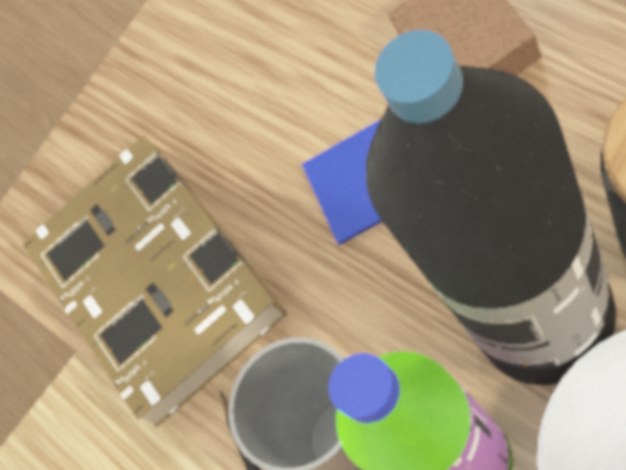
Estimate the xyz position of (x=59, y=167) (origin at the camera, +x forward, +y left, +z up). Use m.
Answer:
(0.853, 0.200, 0.052)

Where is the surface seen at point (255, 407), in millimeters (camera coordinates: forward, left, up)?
(629, 34, -103)

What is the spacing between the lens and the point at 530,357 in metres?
0.593

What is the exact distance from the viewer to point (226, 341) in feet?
2.333

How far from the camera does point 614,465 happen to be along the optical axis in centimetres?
61.4

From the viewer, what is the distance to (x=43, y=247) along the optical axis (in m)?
0.795

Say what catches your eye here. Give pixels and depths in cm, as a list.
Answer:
- box (470, 19): 73.3 cm

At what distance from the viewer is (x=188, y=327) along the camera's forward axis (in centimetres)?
72.6

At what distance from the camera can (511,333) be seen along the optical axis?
55.3 centimetres

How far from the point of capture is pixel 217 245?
742mm

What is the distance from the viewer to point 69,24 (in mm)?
2026
